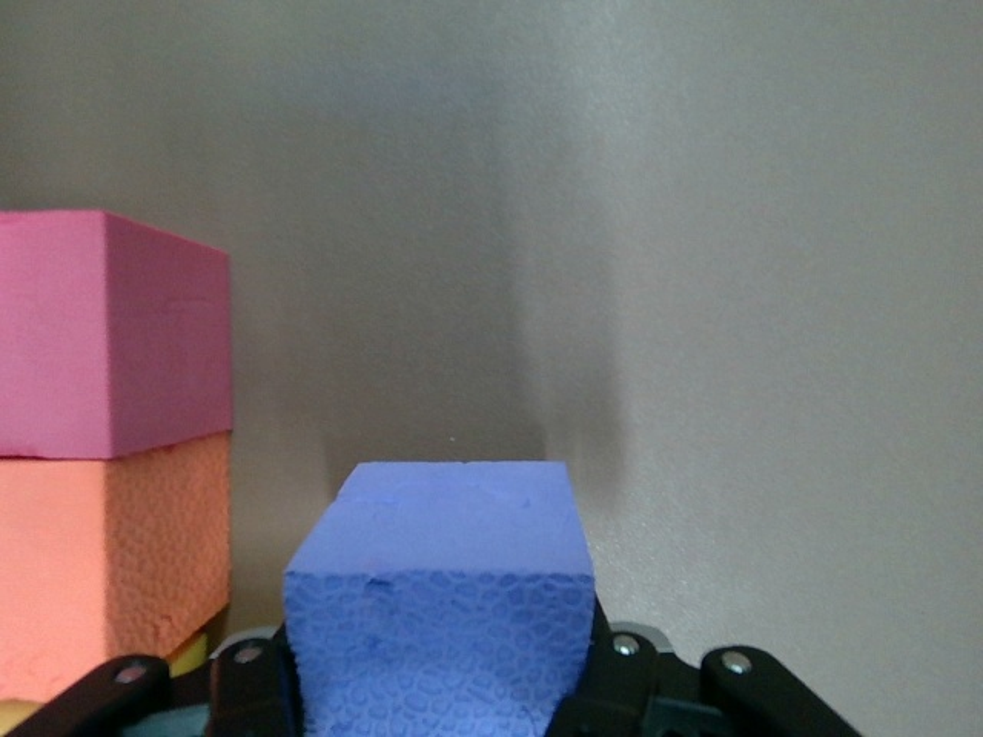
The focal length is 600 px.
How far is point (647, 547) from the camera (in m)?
0.192
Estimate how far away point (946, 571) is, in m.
0.188
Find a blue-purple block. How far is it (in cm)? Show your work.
Position in the image: (438, 591)
Opposite edges: (286, 599), (593, 599)
Span in pixels = 593 - 286 = 307 px
Actual span ≈ 5.9 cm
Distance from the camera = focal length * actual span / span in pixels = 600 * 5.9 / 307 = 11.5 cm
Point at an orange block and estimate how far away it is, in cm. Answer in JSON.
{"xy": [114, 545], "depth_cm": 14.5}
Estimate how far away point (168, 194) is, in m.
0.198
